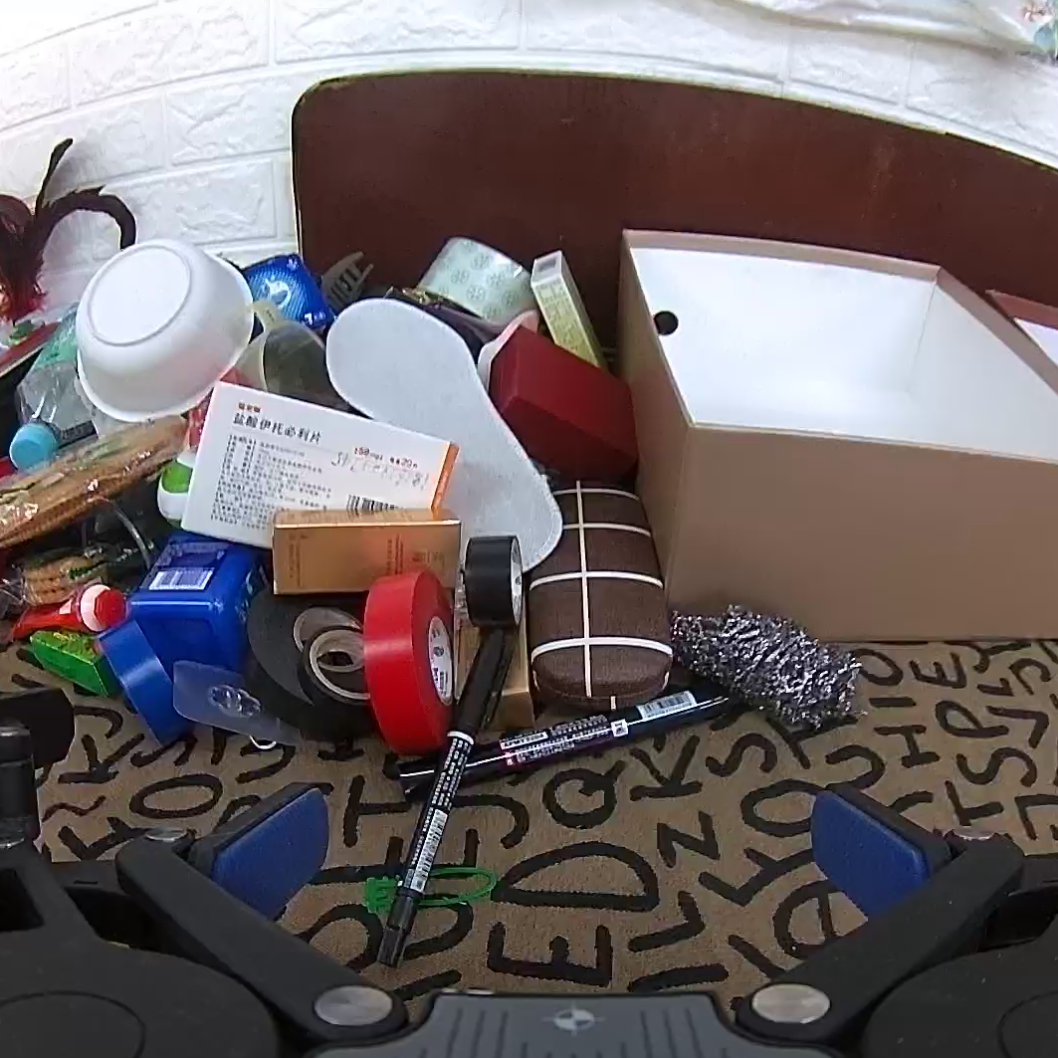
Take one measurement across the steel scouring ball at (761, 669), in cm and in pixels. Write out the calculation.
Real size ~ 4.2 cm
Edge pixels: (744, 705), (787, 620)
Size in the image = sqrt((787 - 744)**2 + (705 - 620)**2) = 95 px
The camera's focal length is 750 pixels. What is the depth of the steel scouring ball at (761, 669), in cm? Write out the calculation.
Depth = focal length * real size / size in the image = 750 * 4.2 / 95 = 33.2 cm
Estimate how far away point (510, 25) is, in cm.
43.6
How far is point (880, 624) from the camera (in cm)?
36.3
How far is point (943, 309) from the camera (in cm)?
52.1
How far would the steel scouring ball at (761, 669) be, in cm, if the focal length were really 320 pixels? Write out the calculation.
Depth = focal length * real size / size in the image = 320 * 4.2 / 95 = 14.1 cm
